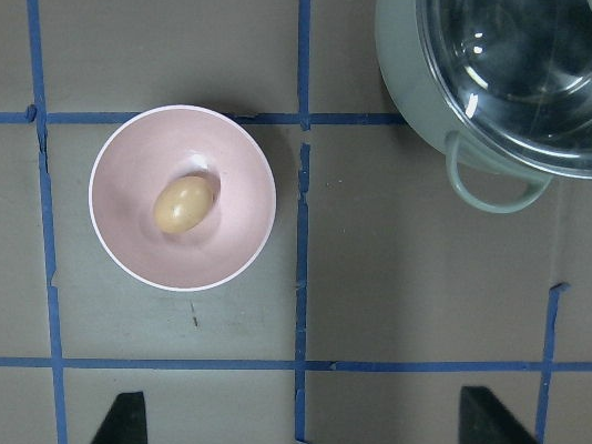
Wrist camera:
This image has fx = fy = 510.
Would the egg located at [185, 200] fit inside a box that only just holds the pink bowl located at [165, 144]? Yes.
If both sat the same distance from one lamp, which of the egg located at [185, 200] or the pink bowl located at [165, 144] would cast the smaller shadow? The egg.
